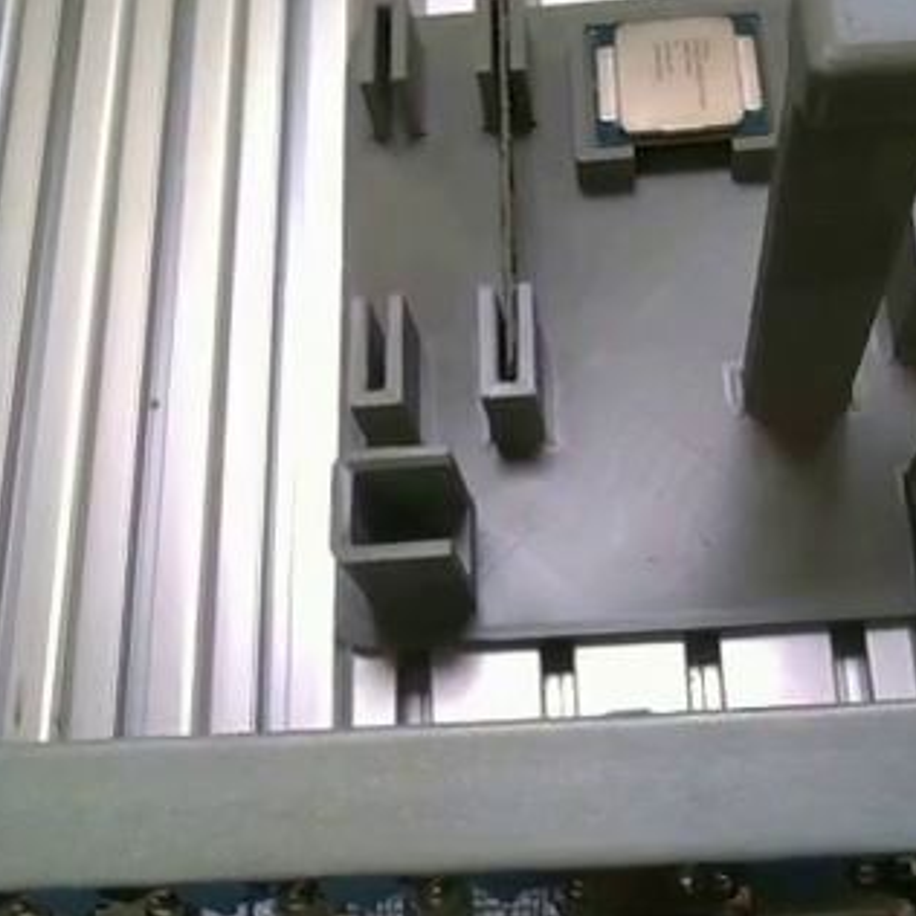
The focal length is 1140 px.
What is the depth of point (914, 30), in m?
0.191
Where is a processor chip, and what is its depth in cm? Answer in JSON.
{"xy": [676, 68], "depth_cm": 34.6}
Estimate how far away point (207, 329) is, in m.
0.349
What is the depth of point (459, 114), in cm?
36.2
